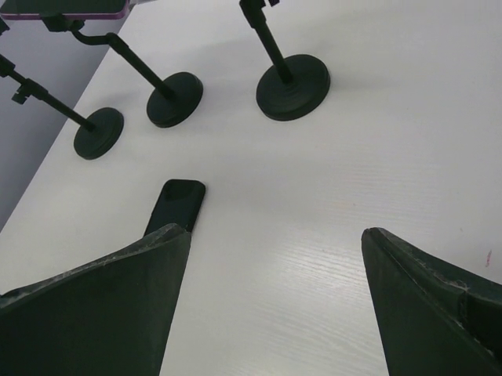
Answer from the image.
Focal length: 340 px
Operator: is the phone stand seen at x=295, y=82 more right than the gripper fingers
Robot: yes
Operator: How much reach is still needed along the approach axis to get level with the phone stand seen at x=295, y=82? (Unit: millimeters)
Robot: 340 millimeters
